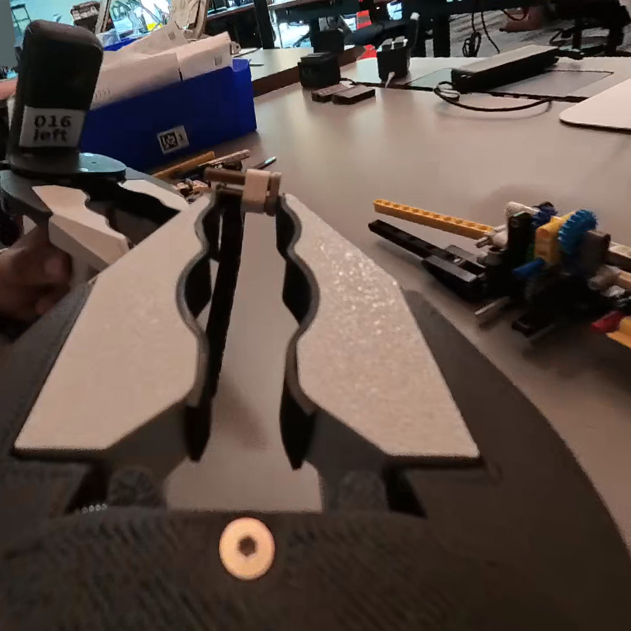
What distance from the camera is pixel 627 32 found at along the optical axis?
9.655 feet

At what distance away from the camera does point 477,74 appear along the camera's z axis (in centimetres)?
59.8

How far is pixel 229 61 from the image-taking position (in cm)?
56.0

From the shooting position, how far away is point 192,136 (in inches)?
23.45

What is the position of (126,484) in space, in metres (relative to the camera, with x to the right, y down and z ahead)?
(-0.025, 0.021, 0.060)

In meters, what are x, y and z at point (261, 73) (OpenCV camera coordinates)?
(-0.125, -0.535, 0.899)

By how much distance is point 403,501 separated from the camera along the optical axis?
0.07 metres

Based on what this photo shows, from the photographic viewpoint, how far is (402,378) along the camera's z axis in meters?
0.08

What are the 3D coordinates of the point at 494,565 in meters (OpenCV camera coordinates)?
(0.018, 0.026, 0.058)

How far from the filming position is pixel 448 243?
1.097 feet

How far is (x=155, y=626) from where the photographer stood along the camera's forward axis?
48mm

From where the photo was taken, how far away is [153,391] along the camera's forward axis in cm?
7.2
